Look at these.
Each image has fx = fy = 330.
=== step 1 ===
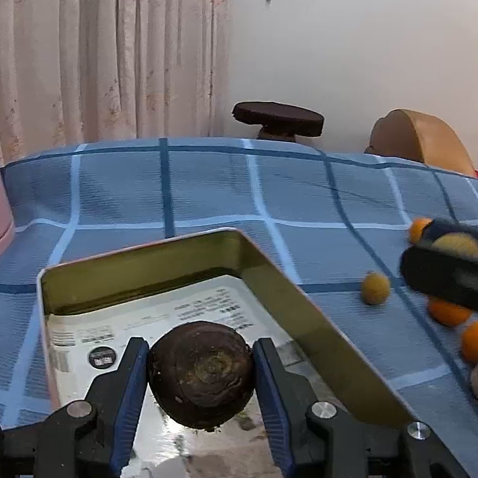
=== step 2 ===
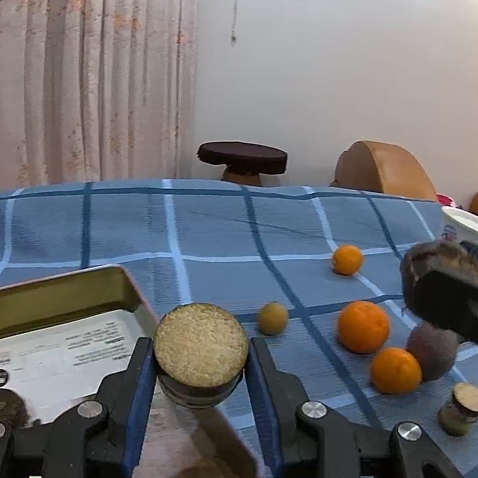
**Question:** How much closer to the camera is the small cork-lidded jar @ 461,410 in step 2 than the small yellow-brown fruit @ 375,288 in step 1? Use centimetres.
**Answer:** 8.9

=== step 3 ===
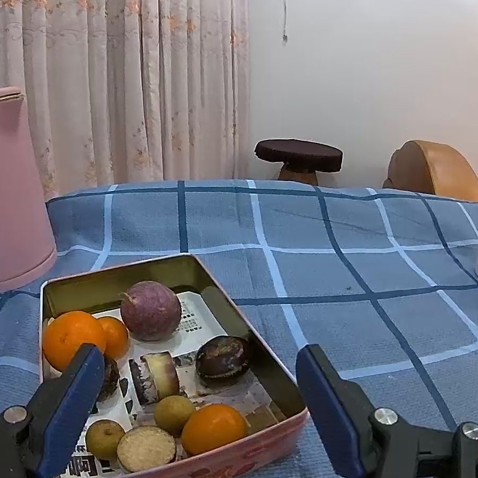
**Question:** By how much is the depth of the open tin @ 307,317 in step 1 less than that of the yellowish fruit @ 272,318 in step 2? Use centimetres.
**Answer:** 7.3

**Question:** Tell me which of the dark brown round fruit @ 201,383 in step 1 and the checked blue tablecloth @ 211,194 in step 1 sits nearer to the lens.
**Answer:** dark brown round fruit

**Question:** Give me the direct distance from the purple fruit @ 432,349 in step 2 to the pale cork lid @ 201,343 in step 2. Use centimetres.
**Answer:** 19.9

